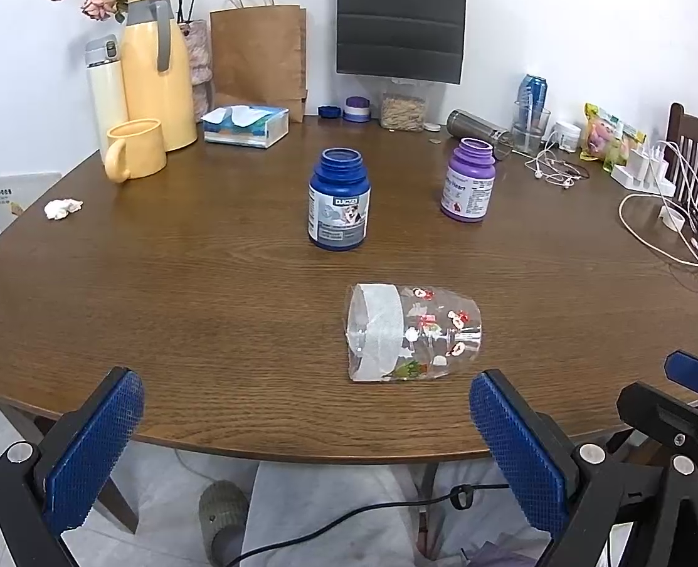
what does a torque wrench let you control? It lets you control how tightly a bolt or nut is fastened.
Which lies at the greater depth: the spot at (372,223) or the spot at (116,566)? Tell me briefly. The spot at (116,566) is more distant.
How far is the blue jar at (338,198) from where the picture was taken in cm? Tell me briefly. Around 36.9cm.
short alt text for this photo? Gripper facing a cluttered table
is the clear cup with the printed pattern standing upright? No, it's on its side
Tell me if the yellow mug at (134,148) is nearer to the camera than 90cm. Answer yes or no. yes
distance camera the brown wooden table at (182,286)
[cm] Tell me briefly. The depth is 34.5cm.
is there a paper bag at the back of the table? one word Yes
